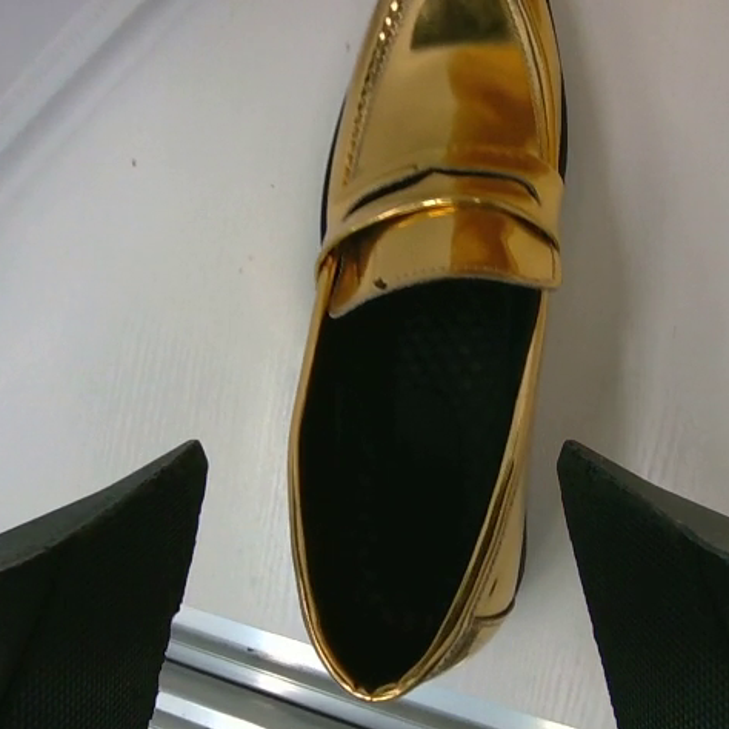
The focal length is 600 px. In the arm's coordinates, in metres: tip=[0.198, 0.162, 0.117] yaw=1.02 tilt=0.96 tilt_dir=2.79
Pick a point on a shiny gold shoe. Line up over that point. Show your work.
Shiny gold shoe: pixel (439, 265)
Going straight down, the gripper lands at: (442, 437)
Error right in the picture ≈ 0.010 m
Error up in the picture ≈ 0.052 m
Picture right, in the arm's axes = (cos(yaw), sin(yaw)) = (cos(1.02), sin(1.02)) = (0.523, 0.852)
Picture up, in the arm's axes = (-sin(yaw), cos(yaw)) = (-0.852, 0.523)
Move = error right · picture right + error up · picture up = 0.010 · (0.523, 0.852) + 0.052 · (-0.852, 0.523) = (-0.039, 0.036) m
Goal = tip + move = (0.198, 0.162) + (-0.039, 0.036) = (0.159, 0.198) m
Distance to move = √((-0.039)² + 0.036²) = 0.053 m
Lined up before moving (within 0.02 m)? 0.053 ≥ 0.02, so no
